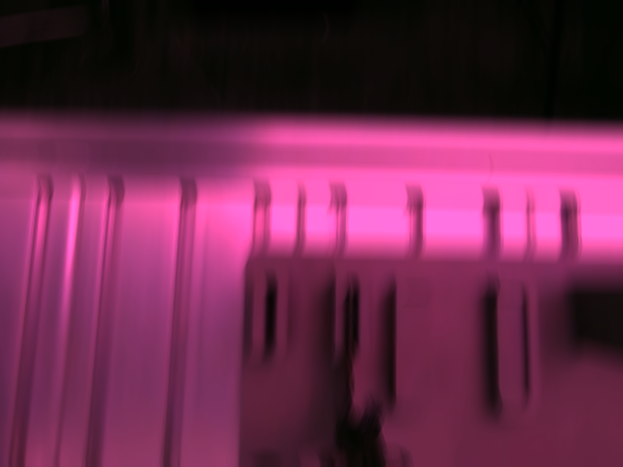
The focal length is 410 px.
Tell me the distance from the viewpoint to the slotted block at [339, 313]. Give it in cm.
18.6 centimeters
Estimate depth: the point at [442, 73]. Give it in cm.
103.9 centimeters
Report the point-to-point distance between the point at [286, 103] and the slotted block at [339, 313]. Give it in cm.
92.5 centimeters
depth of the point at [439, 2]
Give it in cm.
106.4 centimeters
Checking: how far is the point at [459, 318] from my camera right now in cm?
20.1 centimeters
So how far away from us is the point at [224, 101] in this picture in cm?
103.5 centimeters
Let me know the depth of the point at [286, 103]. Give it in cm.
103.2 centimeters
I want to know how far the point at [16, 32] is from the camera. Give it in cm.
106.8 centimeters
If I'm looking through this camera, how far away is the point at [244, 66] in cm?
104.7 centimeters
